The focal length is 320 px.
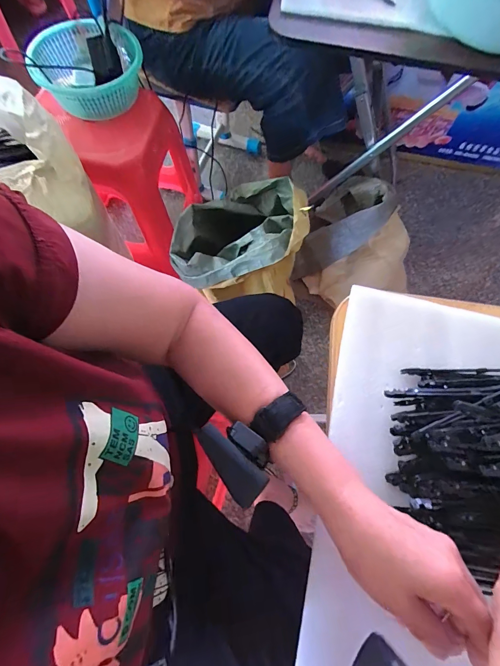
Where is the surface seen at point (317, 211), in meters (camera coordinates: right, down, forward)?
(0.234, -0.417, 1.113)

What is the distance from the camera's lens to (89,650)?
0.172 m

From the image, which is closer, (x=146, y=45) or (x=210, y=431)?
(x=210, y=431)

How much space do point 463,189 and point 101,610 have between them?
5.591ft

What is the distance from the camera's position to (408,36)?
58.0 cm

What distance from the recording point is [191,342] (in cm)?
29.6

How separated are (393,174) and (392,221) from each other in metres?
0.558

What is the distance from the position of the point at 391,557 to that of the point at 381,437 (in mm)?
123

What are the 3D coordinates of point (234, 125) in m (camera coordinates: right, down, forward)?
(-0.063, -0.866, 1.353)

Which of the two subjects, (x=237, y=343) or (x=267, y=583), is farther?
(x=267, y=583)

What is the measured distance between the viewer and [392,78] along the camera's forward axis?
1.087 metres

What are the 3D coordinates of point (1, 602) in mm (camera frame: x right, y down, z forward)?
(-119, 129, 155)

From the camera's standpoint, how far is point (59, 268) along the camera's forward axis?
195mm

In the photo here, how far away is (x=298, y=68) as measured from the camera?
0.698m

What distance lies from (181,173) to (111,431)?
1.077m

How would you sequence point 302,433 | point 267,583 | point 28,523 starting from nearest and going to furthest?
1. point 28,523
2. point 302,433
3. point 267,583

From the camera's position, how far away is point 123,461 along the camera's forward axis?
0.212 meters

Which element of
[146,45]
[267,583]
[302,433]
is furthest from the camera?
[146,45]

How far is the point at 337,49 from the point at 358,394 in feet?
2.203

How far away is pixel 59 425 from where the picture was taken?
17.7 centimetres

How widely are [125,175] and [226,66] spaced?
1.247ft

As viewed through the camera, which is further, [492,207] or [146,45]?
[492,207]

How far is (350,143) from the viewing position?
4.248ft
